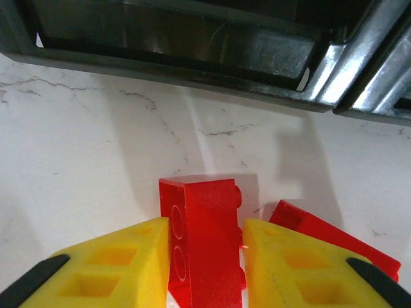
Q: how much farther is pixel (107, 190) compared to the black container located at (193, 45)
(Unit: mm) Just the number.
A: 35
Q: Distance of the red lego located at (202, 212) from the lens? (Unit: mm) Just the number.
A: 84
Q: Compute the depth difference, pixel (23, 95) minus pixel (111, 20). (Unit: mm) Just the number.
A: 37
Q: Tell me the depth offset from pixel (106, 30) to pixel (40, 233). (Unit: mm) Just the number.
A: 34
Q: What is the distance between the camera and pixel (31, 69)? (Unit: mm) Just the number.
A: 115
Q: From this vantage point, how far off is pixel (282, 89)? (Unit: mm) Just the number.
A: 87
